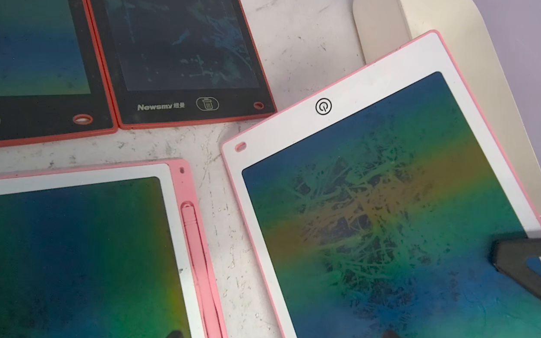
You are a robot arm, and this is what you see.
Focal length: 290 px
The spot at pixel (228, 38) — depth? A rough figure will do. 30 cm
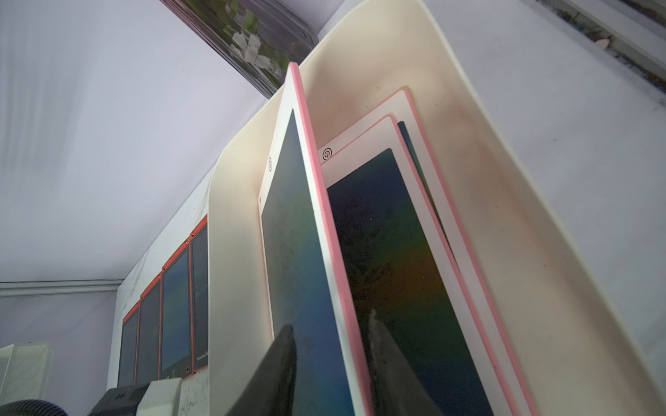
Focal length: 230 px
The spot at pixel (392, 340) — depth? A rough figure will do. 8 cm
